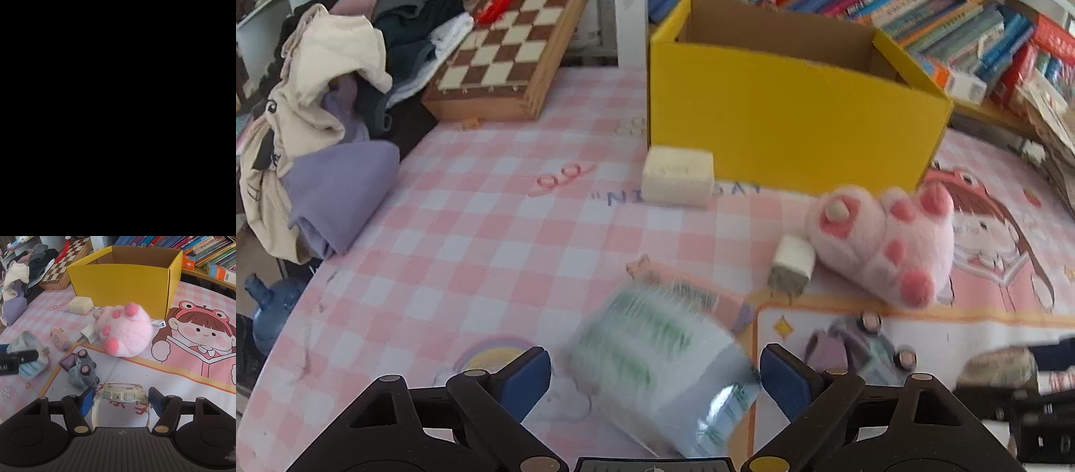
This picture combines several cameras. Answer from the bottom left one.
1. Please check if the pink plush near x=126, y=334's width goes beyond 5 centimeters.
A) No B) Yes
B
2. How far from the pink tube near x=58, y=340 is the white digital watch near x=120, y=394?
A) 5.3 centimeters B) 20.2 centimeters C) 10.4 centimeters D) 39.3 centimeters
B
3. Need the closer of the white digital watch near x=120, y=394 and the grey toy car near x=82, y=371 to the camera.
A) the white digital watch B) the grey toy car
A
4. The pink tube near x=58, y=340 is how far from the camera?
A) 25.9 centimeters B) 8.8 centimeters C) 15.1 centimeters D) 44.6 centimeters
A
